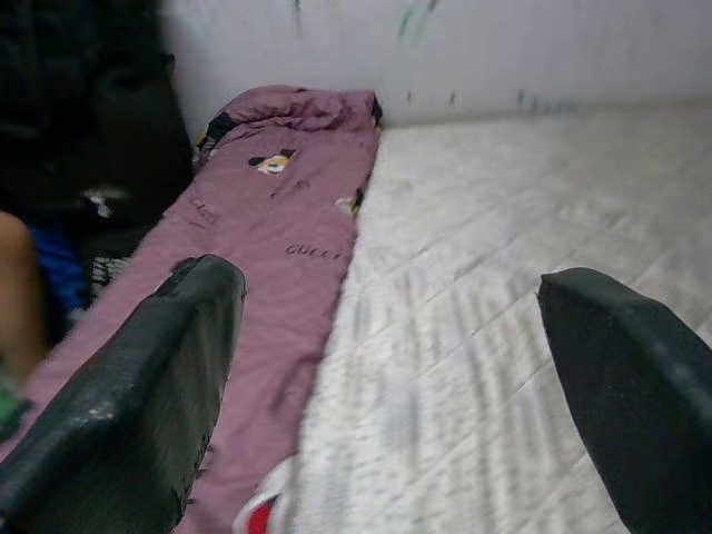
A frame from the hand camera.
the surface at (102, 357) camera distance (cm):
6.2
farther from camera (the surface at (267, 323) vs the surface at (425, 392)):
surface at (267, 323)
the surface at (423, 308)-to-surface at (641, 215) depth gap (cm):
13.9
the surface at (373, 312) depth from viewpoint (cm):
66.8
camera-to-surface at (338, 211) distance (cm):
87.1
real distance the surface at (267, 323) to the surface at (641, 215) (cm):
67.4
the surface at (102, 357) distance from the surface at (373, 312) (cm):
61.2
